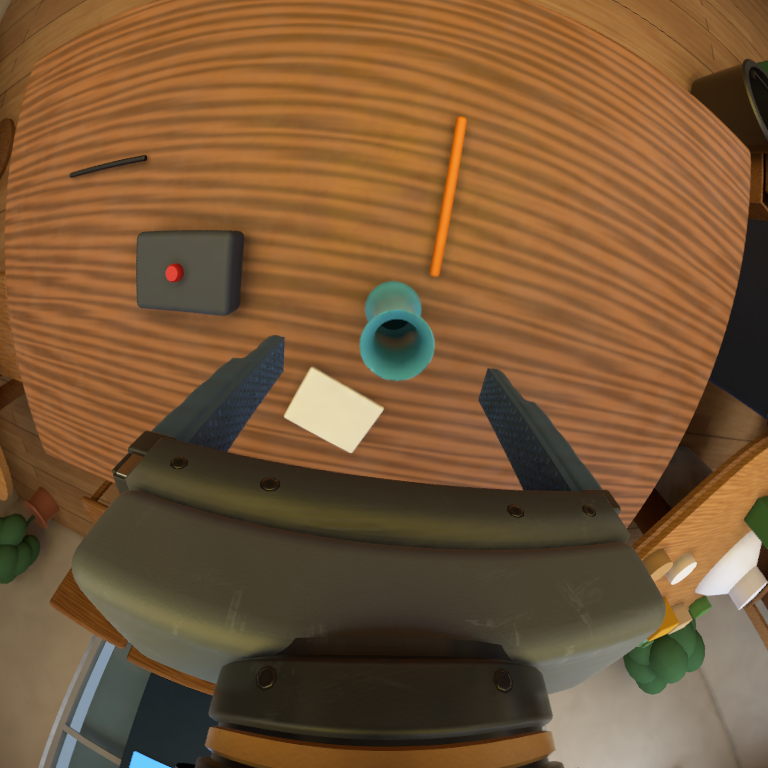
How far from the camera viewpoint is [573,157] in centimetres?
27.1

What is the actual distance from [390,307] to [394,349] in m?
0.04

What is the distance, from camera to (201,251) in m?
0.28

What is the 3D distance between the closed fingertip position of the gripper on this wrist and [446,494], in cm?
13.7

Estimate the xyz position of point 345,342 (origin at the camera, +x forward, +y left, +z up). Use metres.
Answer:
(0.366, 0.043, 0.046)

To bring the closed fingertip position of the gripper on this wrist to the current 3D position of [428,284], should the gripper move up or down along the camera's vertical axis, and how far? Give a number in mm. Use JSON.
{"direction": "up", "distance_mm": 96}

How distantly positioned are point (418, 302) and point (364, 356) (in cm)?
13.5

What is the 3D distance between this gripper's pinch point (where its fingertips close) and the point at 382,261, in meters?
0.17

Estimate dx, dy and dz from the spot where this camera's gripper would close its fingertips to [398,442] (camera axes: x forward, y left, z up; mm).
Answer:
(211, -18, -84)

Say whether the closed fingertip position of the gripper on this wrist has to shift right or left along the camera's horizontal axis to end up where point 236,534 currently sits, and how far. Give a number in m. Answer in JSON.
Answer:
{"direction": "left", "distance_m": 0.028}

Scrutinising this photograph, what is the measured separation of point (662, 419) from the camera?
0.41 meters

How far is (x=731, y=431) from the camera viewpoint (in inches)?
55.09

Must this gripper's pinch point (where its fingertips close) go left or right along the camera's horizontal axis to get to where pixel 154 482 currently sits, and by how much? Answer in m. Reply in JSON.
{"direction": "left", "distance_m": 0.052}

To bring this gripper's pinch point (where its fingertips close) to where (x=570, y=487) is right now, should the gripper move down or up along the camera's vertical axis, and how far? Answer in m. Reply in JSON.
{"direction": "down", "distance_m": 0.046}

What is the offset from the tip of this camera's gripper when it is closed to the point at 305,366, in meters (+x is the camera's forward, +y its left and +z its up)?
(0.169, 0.091, 0.011)

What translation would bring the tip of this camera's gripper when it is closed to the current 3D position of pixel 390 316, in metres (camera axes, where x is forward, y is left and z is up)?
(0.017, -0.004, 0.037)

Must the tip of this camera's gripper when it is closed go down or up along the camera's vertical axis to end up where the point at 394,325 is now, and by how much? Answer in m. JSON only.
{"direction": "up", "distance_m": 0.054}

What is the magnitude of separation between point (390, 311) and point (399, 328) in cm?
13.9

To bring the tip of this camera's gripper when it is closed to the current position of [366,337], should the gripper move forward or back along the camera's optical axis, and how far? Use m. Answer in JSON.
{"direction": "forward", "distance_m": 0.021}

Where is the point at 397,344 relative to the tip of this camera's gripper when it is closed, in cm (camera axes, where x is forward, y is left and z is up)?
(8.2, -1.1, 2.5)
